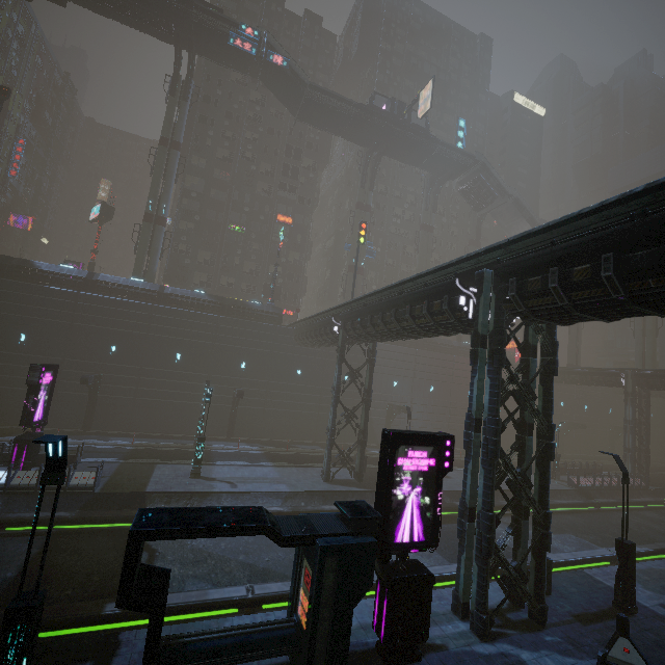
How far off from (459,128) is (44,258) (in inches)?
3472

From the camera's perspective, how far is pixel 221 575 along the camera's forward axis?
1346 centimetres

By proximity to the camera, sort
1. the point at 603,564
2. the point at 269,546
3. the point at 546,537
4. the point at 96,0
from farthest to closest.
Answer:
the point at 96,0 > the point at 603,564 > the point at 269,546 > the point at 546,537

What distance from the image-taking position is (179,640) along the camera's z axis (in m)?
7.80

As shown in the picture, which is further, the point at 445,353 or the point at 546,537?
the point at 445,353

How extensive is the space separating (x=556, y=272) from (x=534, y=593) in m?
10.9

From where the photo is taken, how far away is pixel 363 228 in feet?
104

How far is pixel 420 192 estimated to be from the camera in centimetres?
5991

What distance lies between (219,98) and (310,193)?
16942 mm

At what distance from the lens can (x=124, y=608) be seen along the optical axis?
6.70 m

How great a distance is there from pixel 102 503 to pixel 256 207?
40.6 m

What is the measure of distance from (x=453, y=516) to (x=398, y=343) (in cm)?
2247

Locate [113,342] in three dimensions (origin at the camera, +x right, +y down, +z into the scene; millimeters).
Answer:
(-20043, 905, 30469)

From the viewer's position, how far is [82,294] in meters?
29.7

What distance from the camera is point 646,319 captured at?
44.8m

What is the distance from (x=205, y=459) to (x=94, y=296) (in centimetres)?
1824

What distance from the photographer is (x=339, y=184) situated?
6269cm

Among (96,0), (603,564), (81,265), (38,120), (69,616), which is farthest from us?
(38,120)

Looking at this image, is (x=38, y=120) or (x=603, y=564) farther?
(x=38, y=120)

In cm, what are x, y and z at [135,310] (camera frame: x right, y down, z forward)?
(-1846, -209, 3117)

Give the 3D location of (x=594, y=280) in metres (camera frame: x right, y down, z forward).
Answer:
(6.85, -1.37, 8.69)

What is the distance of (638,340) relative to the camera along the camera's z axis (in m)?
45.3

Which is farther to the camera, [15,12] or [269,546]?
[15,12]
